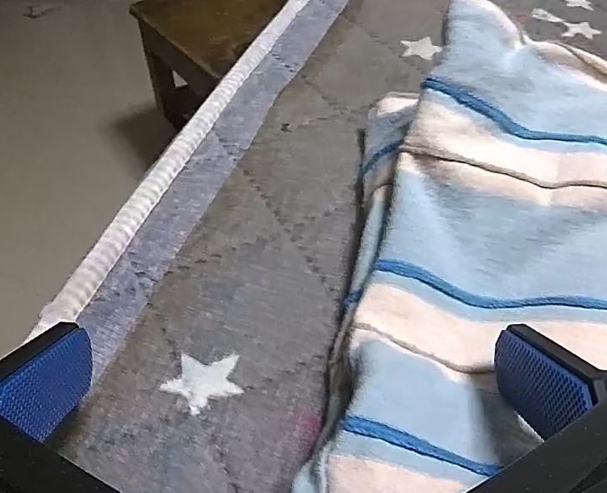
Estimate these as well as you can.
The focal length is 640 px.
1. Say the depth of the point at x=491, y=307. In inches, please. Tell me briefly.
The point at x=491, y=307 is at a depth of 7.2 in.
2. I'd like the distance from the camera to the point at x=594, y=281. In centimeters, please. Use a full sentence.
From the viewpoint of this photo, the point at x=594, y=281 is 18.8 cm away.
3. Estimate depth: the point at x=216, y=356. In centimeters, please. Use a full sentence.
The point at x=216, y=356 lies at roughly 19.0 cm from the camera.
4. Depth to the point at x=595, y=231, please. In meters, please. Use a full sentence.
The estimated depth of the point at x=595, y=231 from the camera is 0.197 m.
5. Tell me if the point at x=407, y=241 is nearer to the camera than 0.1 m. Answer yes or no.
No.
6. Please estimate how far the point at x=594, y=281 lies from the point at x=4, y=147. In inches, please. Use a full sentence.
The actual distance between the point at x=594, y=281 and the point at x=4, y=147 is close to 60.1 in.
